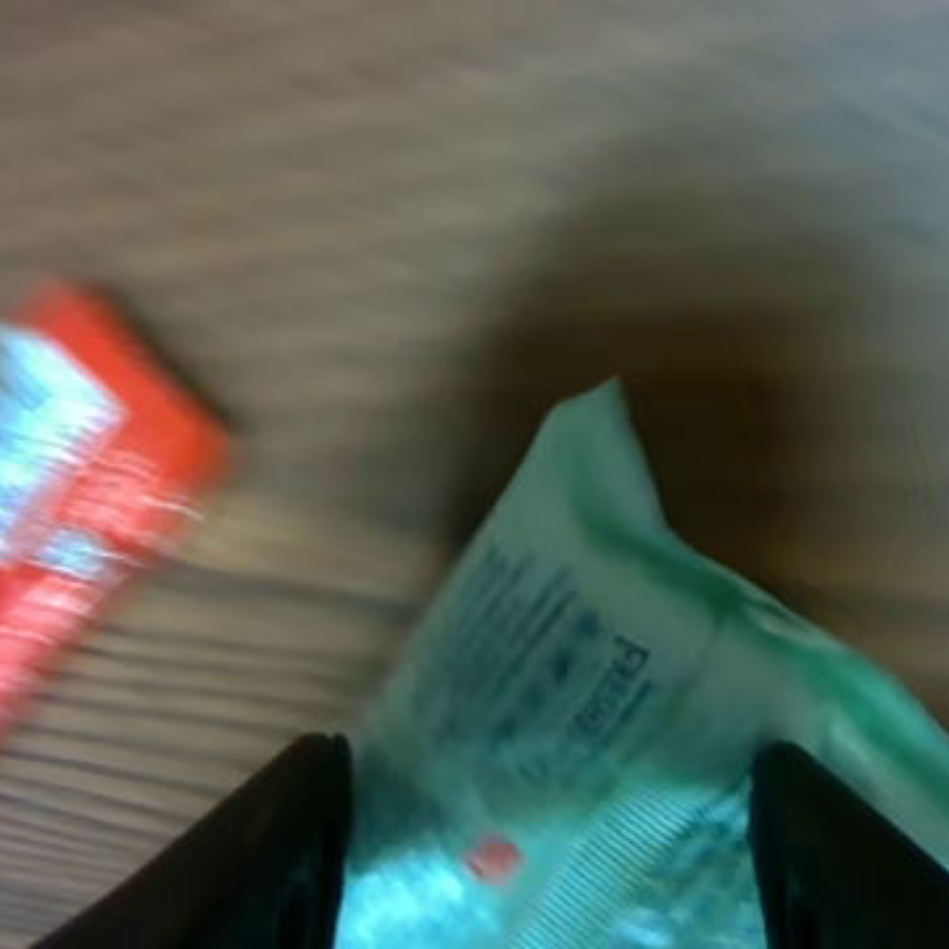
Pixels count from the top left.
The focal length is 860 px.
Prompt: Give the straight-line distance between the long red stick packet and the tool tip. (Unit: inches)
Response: About 3.3 inches straight-line.

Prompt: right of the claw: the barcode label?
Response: No

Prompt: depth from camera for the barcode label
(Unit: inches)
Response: Somewhere near 4.8 inches.

